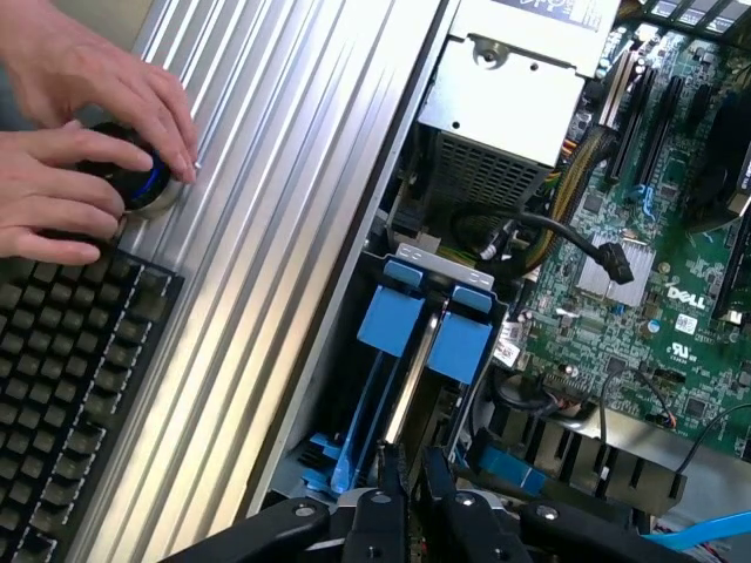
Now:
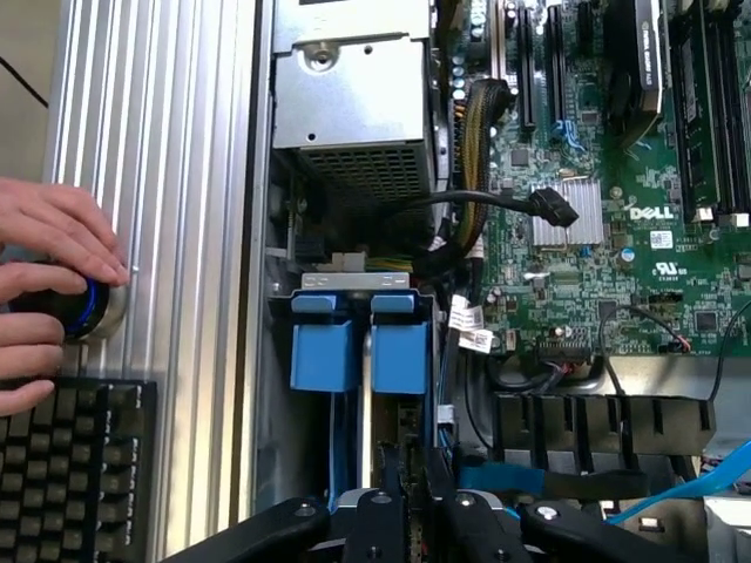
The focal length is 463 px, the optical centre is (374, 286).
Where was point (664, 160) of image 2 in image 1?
[717, 255]
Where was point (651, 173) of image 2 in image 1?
[701, 262]
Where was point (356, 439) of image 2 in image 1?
[390, 400]
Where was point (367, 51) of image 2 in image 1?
[533, 67]
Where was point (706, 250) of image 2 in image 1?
[721, 348]
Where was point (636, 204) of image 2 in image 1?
[677, 285]
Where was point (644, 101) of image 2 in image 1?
[732, 201]
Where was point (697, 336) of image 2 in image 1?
[683, 417]
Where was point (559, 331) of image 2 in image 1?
[568, 369]
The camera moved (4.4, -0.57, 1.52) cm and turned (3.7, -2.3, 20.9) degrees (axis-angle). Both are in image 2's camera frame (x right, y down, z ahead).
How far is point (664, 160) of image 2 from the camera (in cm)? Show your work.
In image 1: (717, 255)
Lens distortion: small
With the camera's turn undone = (717, 255) rotated by (-3.7, 2.3, -20.9) degrees = (713, 158)
Shift in x = 713 - 664 = 49 px
Pixels from centre = 713 - 374 = 339 px
Depth = (focal length · move right - pixels from centre · move ahead) / shift = (463 · 4.4 - 339 · 1.52) / 49 = (2037.2 - 515.28) / 49 = 1521.92 / 49 = 31.1 cm
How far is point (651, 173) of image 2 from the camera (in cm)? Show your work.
In image 1: (701, 262)
Lens distortion: small
With the camera's turn undone = (701, 262) rotated by (-3.7, 2.3, -20.9) degrees = (700, 170)
Shift in x = 700 - 651 = 49 px
Pixels from centre = 700 - 374 = 326 px
Depth = (focal length · move right - pixels from centre · move ahead) / shift = (463 · 4.4 - 326 · 1.52) / 49 = (2037.2 - 495.52) / 49 = 1541.68 / 49 = 31.5 cm
